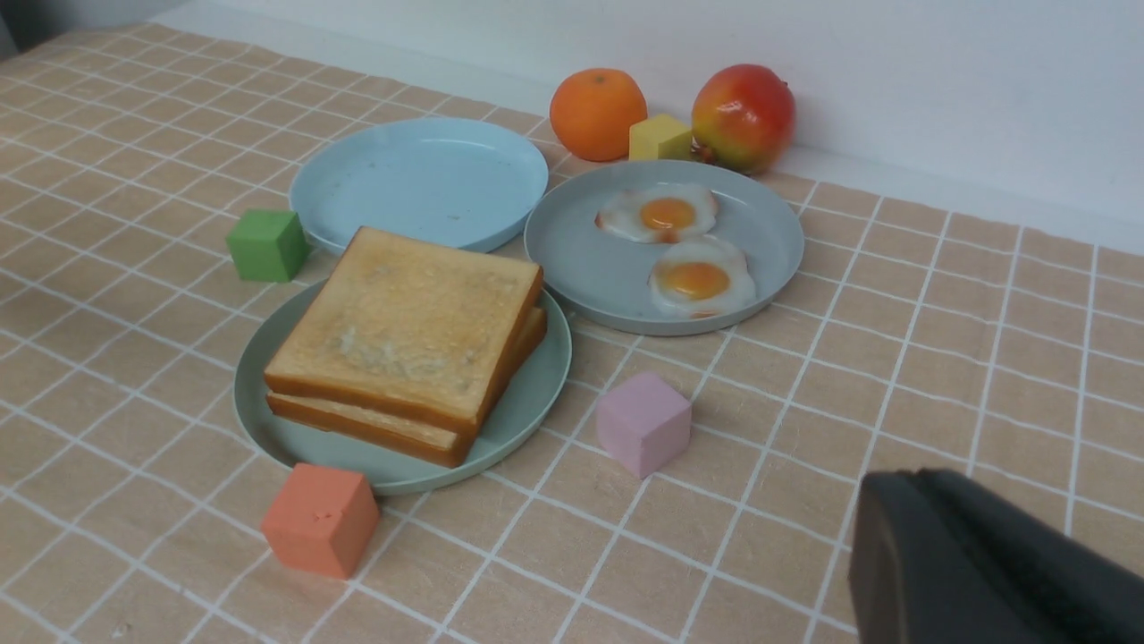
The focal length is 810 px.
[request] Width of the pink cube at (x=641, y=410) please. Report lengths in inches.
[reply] I'd estimate 1.9 in.
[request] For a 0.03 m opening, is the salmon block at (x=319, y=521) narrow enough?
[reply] No.
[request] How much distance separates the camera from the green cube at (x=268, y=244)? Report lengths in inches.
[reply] I'd estimate 20.5 in.
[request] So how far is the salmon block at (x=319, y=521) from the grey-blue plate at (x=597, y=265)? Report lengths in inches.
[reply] I'd say 10.2 in.
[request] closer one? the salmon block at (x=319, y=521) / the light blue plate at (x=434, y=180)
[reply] The salmon block is nearer the lens.
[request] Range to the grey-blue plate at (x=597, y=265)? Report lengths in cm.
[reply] Depth: 54.5 cm.
